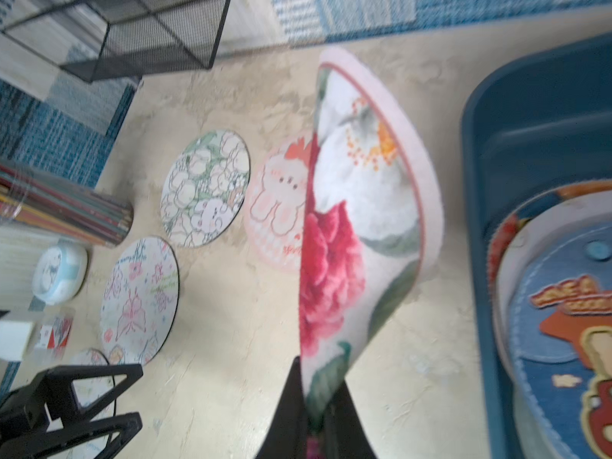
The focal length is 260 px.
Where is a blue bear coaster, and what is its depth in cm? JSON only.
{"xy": [598, 311], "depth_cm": 17.5}
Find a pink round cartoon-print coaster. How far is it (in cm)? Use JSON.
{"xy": [277, 188], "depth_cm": 34.5}
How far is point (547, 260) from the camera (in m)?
0.195
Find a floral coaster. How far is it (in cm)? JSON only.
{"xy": [202, 193], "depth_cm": 40.1}
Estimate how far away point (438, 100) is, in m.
0.290
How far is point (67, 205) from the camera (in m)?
0.377
